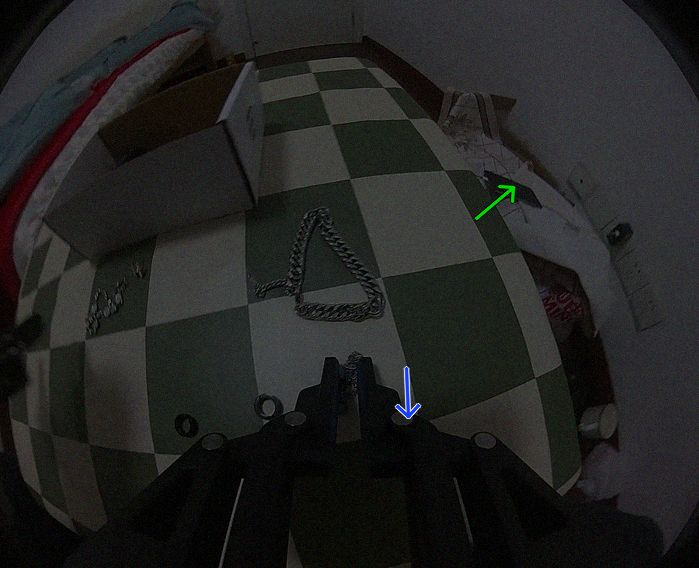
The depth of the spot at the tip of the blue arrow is 80 millimeters.
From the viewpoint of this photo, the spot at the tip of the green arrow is 506 millimeters away.
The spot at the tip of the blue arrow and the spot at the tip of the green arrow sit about 635 millimeters from each other.
